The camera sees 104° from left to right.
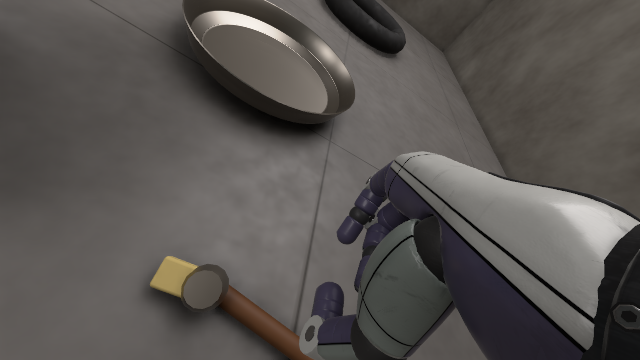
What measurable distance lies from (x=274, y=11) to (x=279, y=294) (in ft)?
2.50

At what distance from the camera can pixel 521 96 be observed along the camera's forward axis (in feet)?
4.66

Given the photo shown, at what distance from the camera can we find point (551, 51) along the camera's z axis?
1.38 meters

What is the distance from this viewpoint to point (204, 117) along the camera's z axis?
1.526 feet

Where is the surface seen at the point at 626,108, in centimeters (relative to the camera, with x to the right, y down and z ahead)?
(118.4, -27.6, 97.7)

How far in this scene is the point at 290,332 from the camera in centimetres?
32.1

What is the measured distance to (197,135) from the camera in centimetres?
43.6

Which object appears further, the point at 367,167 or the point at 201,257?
the point at 367,167

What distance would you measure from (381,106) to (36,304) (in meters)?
0.93

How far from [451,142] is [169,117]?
1.09 metres

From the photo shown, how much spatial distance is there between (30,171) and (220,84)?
0.34m

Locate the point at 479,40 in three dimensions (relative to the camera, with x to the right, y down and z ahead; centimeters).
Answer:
(126.5, -110.6, 200.4)

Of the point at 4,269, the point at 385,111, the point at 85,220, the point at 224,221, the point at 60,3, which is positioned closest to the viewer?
the point at 4,269

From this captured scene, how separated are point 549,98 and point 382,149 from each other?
1.14 meters

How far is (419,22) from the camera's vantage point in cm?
228.4

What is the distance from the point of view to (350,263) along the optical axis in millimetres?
458

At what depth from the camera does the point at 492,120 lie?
1.52 m

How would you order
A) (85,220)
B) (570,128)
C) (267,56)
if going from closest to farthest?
(85,220)
(267,56)
(570,128)

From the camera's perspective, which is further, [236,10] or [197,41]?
[236,10]

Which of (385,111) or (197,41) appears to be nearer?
(197,41)

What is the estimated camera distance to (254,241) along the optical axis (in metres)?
0.39

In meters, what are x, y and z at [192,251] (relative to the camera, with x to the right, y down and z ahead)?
(-0.168, 0.094, 0.332)

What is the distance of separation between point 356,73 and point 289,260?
0.81 meters
